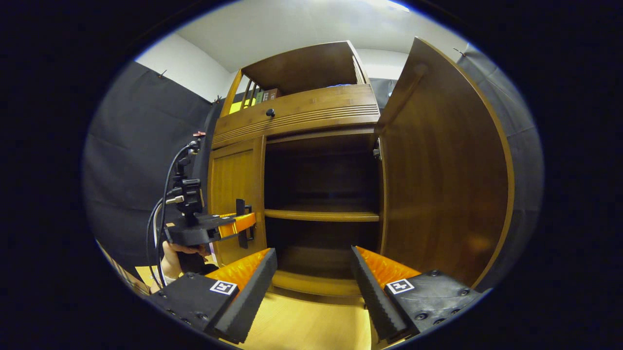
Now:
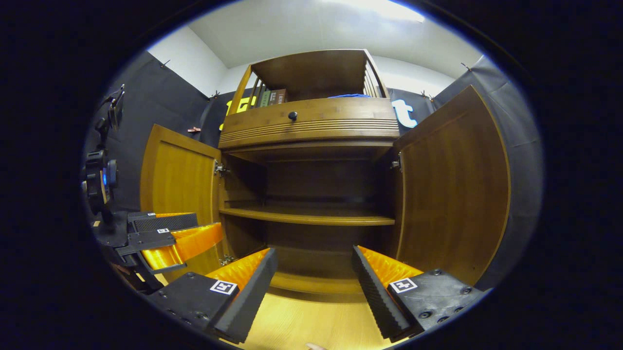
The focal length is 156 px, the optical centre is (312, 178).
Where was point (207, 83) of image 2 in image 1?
[209, 89]
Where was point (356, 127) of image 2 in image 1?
[332, 116]
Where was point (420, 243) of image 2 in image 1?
[400, 244]
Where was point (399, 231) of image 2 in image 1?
[382, 226]
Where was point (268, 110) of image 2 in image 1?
[252, 109]
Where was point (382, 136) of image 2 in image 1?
[360, 123]
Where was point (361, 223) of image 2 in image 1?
[339, 218]
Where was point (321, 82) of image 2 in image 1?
[313, 78]
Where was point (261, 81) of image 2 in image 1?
[254, 83]
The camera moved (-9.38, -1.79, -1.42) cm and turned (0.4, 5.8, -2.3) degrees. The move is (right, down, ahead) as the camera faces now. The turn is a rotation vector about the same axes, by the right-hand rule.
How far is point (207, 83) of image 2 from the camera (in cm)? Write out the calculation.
Match in image 1: (209, 89)
Lens distortion: too large to triangulate
Estimated depth ≈ 122.5 cm
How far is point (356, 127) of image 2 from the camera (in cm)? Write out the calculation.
Match in image 1: (332, 116)
Lens distortion: too large to triangulate
Estimated depth ≈ 36.7 cm
